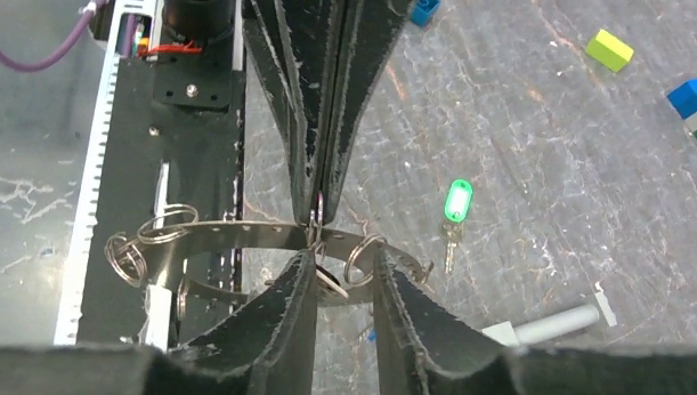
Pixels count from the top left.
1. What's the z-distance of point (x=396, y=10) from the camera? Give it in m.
0.134 m
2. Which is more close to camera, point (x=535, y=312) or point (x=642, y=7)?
Point (x=535, y=312)
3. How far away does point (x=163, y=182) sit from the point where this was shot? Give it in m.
0.425 m
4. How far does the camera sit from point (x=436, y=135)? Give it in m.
0.520 m
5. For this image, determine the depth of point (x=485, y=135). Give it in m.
0.535 m
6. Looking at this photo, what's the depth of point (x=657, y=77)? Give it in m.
0.645 m
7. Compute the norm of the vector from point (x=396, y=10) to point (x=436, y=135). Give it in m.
0.394 m
